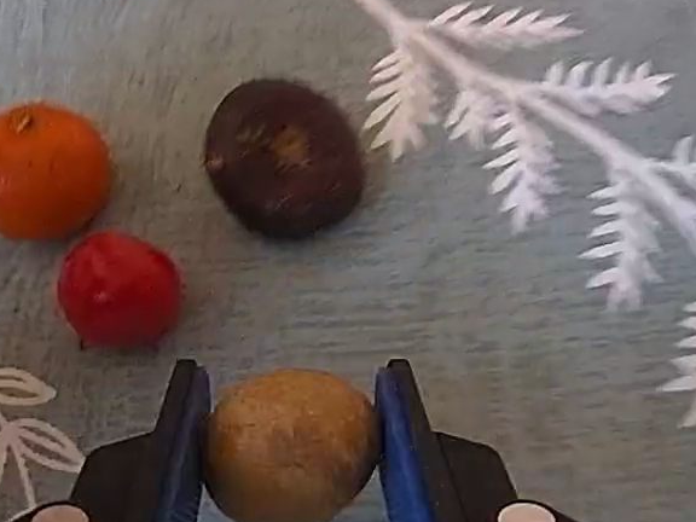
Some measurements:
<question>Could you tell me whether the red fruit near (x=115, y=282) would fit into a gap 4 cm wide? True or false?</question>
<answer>true</answer>
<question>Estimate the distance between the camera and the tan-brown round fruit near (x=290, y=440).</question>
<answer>10.3 cm</answer>
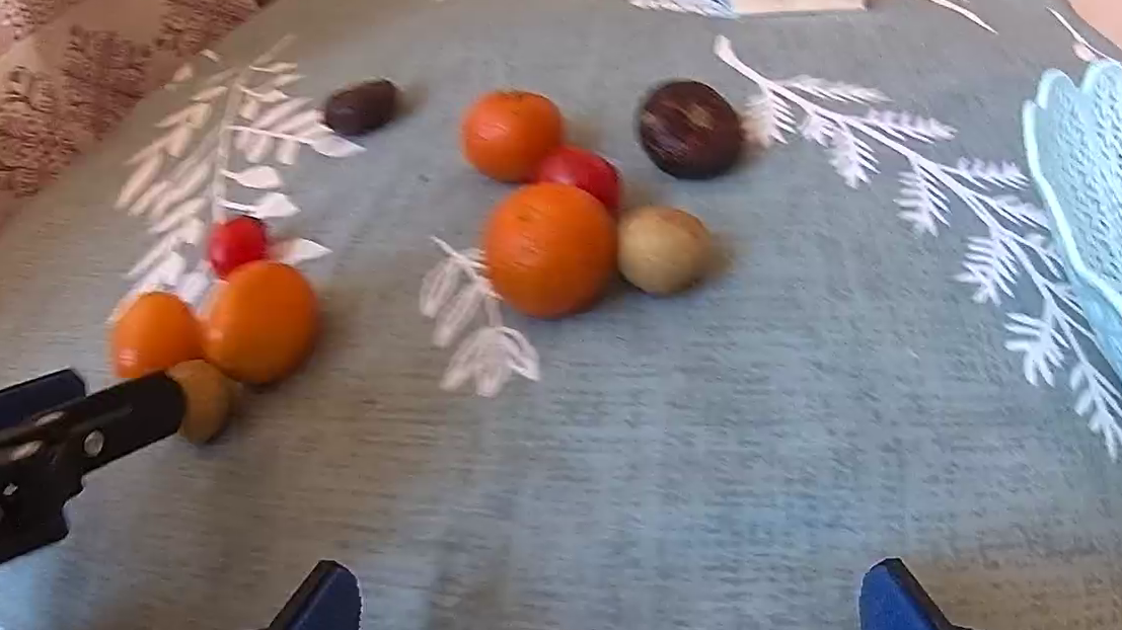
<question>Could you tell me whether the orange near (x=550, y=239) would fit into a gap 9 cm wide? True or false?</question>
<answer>true</answer>
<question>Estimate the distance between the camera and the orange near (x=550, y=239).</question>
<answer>16.4 cm</answer>
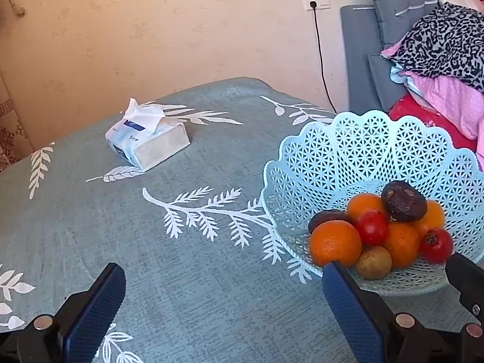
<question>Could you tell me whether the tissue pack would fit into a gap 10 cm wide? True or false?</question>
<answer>true</answer>
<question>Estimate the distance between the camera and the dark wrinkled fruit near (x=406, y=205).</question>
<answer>17.5 cm</answer>
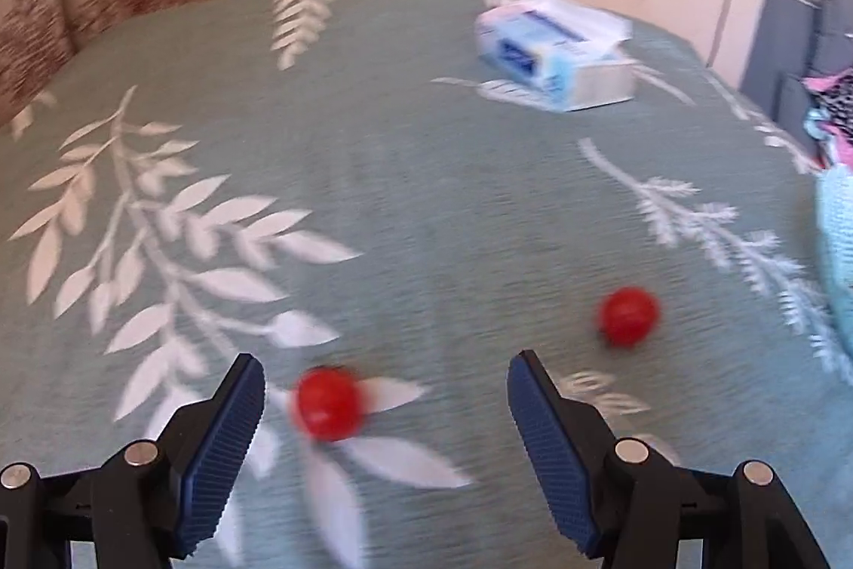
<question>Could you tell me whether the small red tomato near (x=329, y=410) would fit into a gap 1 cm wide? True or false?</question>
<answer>false</answer>
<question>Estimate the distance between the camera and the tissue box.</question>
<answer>31.7 cm</answer>
